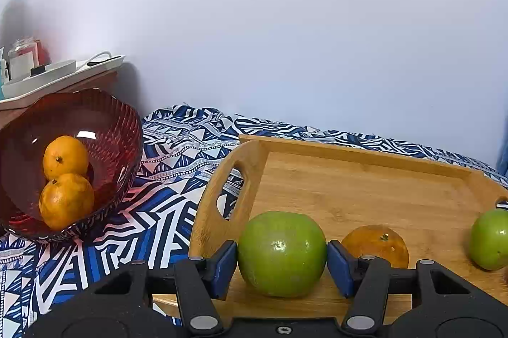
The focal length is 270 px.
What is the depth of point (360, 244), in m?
0.167
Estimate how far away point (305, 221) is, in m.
0.148
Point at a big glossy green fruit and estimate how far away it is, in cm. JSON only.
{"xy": [282, 254], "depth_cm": 13.3}
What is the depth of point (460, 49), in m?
0.429
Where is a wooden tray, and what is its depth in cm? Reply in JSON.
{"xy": [375, 184], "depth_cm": 31.0}
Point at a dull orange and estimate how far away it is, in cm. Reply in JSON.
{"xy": [377, 243], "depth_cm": 16.3}
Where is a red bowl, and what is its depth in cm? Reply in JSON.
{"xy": [113, 134], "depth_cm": 28.0}
